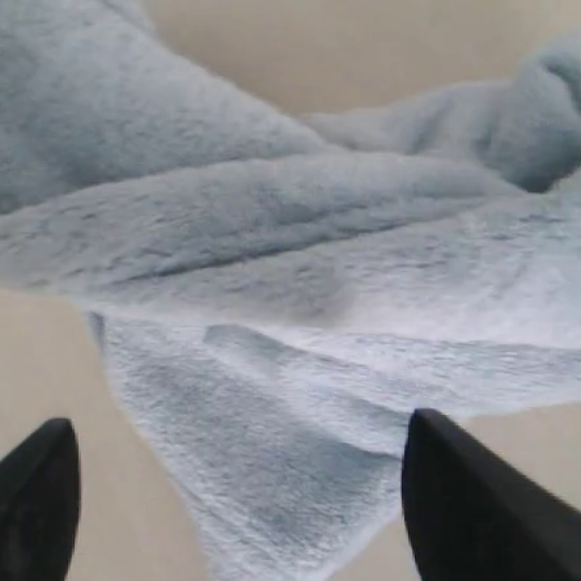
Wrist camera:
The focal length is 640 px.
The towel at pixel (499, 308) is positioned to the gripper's right.
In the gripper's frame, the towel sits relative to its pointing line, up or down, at 0.6cm up.
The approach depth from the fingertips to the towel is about 5.8cm.
